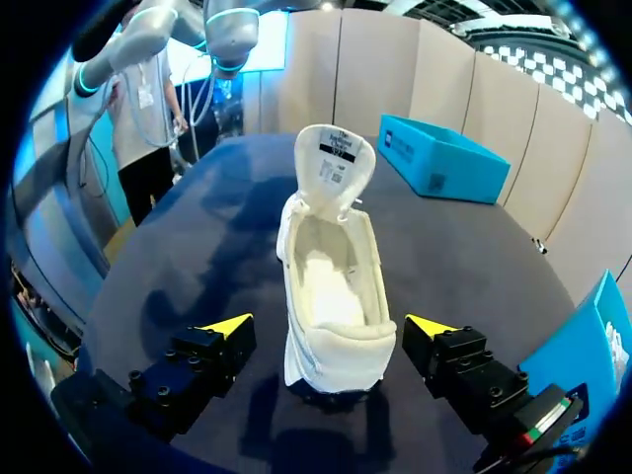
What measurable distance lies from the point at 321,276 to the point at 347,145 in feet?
0.465

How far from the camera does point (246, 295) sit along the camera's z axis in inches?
9.14

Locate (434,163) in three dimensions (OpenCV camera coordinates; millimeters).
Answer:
(232, -175, 393)

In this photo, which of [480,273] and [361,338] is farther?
[480,273]

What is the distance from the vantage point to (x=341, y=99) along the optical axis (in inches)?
60.11

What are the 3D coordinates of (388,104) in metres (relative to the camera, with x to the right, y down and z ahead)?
(0.516, -1.217, 1.477)

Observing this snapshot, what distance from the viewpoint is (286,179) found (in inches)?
18.34

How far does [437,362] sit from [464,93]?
8.061 ft

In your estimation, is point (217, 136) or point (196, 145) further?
point (217, 136)

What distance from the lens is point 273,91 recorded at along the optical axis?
150.9 centimetres

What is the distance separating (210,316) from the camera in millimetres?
204

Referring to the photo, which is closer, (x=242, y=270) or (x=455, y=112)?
(x=242, y=270)

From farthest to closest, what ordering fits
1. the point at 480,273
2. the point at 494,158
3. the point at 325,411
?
the point at 494,158
the point at 480,273
the point at 325,411

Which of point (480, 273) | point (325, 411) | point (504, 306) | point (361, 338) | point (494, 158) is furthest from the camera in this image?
point (494, 158)

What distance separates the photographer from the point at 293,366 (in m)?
0.167

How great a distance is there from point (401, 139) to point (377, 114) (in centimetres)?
137.6

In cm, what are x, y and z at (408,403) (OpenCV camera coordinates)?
(7.7, 15.6, 14.8)

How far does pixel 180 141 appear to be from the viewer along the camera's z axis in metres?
1.619

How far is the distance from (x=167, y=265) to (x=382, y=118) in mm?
739

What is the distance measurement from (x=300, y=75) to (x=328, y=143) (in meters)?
1.888

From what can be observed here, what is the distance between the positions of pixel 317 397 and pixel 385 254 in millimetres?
216

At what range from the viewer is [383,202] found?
1.343 ft

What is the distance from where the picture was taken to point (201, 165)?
547 millimetres
